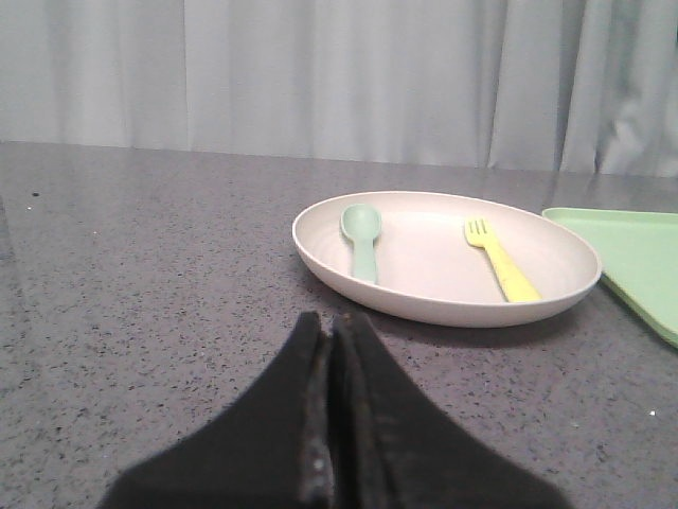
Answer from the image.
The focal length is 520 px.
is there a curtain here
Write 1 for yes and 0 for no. 1
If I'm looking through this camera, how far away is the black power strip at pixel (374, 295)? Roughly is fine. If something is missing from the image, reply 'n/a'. n/a
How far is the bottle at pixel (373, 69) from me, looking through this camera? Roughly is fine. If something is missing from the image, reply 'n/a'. n/a
